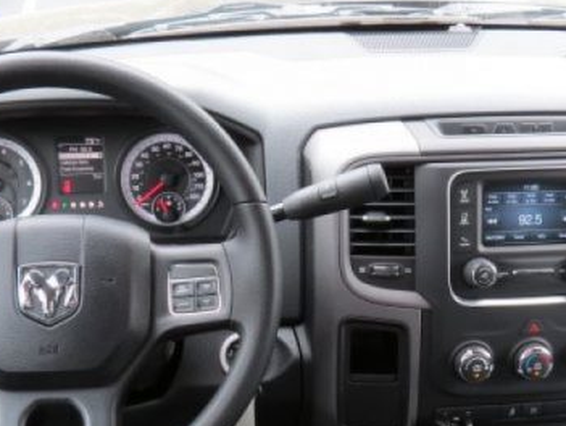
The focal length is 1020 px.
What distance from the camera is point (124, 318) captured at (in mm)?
1498

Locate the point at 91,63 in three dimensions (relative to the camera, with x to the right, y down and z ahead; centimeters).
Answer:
(-27, -21, 146)

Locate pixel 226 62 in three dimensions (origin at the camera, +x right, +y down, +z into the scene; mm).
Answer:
(-116, -306, 2108)

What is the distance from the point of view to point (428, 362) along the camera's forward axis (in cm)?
191

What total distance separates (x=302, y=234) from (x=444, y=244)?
26 centimetres

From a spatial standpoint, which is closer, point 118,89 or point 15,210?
point 118,89

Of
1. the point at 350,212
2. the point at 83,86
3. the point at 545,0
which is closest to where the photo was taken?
the point at 83,86

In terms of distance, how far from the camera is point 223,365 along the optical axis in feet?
6.21

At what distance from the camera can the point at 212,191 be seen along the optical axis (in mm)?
1924

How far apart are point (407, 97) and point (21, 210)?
2.49 ft

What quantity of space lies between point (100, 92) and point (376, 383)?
2.63ft

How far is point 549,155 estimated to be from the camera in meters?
1.87

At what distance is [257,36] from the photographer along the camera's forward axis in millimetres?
2282

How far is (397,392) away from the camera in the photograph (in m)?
1.94

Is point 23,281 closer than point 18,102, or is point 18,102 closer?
point 23,281

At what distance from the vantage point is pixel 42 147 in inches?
75.6

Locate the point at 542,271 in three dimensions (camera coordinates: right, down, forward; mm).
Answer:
(481, 110, 1901)

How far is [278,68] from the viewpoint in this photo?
81.4 inches

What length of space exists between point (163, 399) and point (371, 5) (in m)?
1.02

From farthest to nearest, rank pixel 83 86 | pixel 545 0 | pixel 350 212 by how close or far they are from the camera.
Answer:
1. pixel 545 0
2. pixel 350 212
3. pixel 83 86

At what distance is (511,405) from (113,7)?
118 centimetres

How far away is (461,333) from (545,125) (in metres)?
0.42

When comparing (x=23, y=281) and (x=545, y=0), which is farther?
(x=545, y=0)
